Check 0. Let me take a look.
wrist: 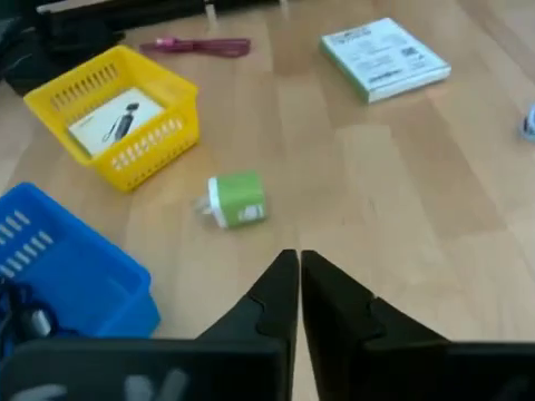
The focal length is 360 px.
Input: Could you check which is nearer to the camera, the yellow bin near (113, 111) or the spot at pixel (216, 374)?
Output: The spot at pixel (216, 374).
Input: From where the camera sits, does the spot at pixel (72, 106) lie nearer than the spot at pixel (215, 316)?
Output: No.
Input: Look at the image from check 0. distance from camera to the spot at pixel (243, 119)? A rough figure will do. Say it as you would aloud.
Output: Thirty-six centimetres.
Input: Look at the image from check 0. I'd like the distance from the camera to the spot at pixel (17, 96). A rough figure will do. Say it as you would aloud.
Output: Forty-seven centimetres.
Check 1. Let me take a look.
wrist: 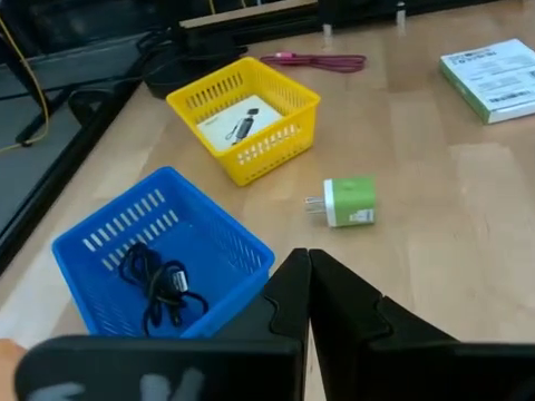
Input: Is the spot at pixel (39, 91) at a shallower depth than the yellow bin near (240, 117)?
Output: No.
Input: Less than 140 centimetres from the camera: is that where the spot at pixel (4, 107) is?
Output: No.
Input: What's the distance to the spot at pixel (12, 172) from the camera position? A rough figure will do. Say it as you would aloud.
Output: Two hundred thirty-five centimetres.
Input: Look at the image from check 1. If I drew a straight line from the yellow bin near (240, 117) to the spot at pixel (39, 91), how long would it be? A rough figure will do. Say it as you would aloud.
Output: Two hundred eighty-two centimetres.
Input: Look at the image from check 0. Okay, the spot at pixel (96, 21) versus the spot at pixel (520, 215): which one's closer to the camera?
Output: The spot at pixel (520, 215).
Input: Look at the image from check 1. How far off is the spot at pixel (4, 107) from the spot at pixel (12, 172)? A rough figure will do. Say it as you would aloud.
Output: One hundred twenty-eight centimetres.
